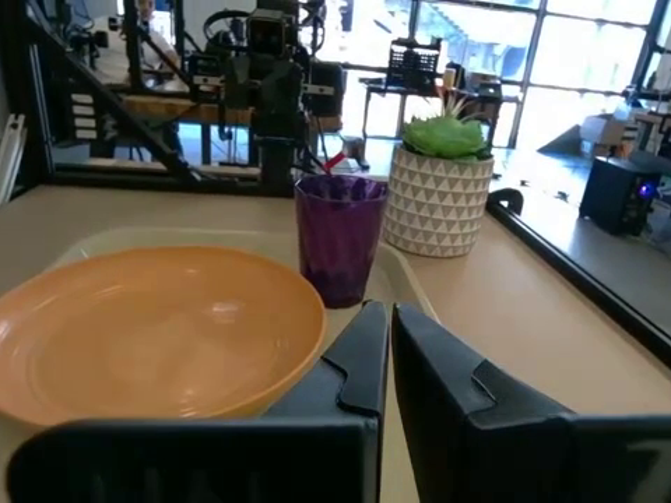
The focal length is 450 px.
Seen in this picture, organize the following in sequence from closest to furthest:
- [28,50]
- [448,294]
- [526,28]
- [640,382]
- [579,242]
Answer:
[640,382] → [448,294] → [28,50] → [579,242] → [526,28]

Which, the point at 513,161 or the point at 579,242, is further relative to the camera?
the point at 513,161

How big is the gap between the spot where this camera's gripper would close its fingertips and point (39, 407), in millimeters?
277

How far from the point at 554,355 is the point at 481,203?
23.3 centimetres

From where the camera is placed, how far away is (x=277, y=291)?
17.12 inches

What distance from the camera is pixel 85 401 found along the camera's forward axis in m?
0.311

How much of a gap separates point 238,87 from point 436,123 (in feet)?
0.792

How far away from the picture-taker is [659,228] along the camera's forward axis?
3.908 meters

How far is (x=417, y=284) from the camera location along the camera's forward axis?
492 mm

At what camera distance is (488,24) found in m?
4.778

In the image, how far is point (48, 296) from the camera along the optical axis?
1.278 ft

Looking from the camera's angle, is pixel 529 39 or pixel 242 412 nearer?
pixel 242 412

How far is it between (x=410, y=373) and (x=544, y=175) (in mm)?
5361

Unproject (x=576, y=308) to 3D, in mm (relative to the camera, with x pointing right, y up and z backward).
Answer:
(275, -64, -503)

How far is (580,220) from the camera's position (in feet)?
12.953

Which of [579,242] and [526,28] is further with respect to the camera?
[526,28]

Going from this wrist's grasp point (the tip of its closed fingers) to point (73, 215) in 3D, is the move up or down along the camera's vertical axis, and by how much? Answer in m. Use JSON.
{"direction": "up", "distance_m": 0.068}

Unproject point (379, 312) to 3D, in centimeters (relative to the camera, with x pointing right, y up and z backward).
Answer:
(1.0, -1.3, -9.9)

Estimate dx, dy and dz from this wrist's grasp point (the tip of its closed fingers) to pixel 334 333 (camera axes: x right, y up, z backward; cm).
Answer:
(-1.6, -5.8, -31.8)

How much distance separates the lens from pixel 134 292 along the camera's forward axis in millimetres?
443

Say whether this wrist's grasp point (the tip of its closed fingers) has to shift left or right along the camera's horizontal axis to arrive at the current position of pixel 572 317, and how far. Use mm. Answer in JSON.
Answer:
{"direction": "right", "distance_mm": 244}

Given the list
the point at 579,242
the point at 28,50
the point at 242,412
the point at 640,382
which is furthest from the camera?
the point at 579,242

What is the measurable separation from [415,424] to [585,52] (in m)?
5.937

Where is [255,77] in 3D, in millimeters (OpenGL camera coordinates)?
(-96, 210, -554)

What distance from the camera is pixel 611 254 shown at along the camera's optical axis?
3.310 metres

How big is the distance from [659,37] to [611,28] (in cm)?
47.1

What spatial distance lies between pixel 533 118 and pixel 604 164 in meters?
1.559
